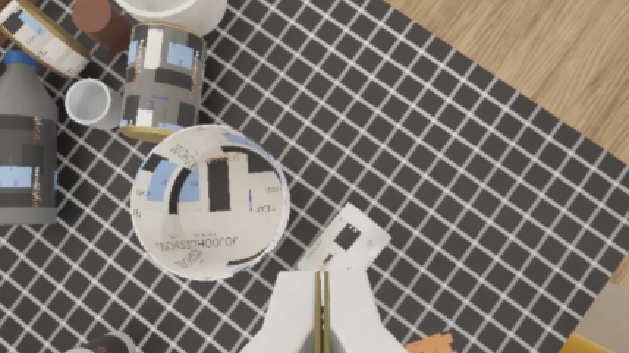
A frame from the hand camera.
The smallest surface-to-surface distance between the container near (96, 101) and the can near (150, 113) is 0.7 in.
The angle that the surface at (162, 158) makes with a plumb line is 2 deg.
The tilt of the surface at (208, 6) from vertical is 5 deg.
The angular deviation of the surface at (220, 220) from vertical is 90 deg.
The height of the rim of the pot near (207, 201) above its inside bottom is 3.2 in.
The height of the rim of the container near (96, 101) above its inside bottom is 1.3 in.
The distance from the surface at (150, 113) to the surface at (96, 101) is 4.8 in.
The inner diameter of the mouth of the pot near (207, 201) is 5.3 in.
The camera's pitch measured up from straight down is 8 deg.
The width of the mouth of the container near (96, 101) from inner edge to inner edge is 1.7 in.
